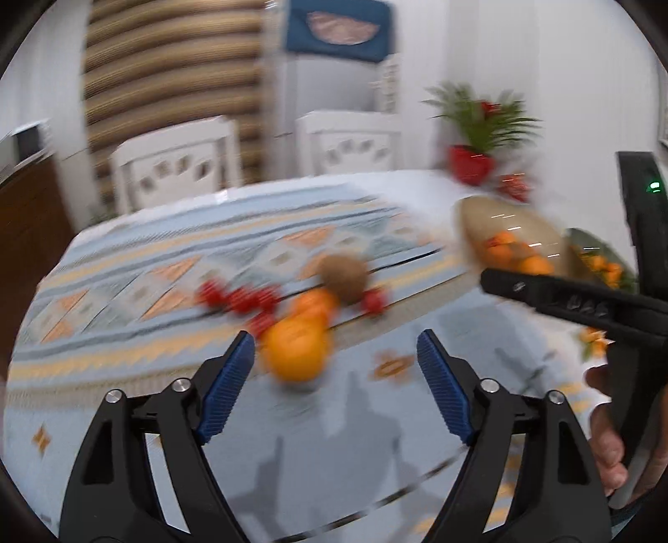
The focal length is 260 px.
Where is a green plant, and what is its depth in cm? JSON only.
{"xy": [488, 125], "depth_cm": 57.7}
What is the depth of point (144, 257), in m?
0.317
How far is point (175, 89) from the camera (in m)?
1.107
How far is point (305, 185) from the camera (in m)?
0.577
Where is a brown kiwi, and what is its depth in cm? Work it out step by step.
Location: (344, 274)
Edge pixels: (341, 303), (344, 253)
Span in pixels = √((344 - 341)² + (303 - 253)²) = 50 px
Physical span ≈ 5.2 cm
Distance from the camera = focal length × physical span / span in pixels = 260 × 5.2 / 50 = 27.0 cm
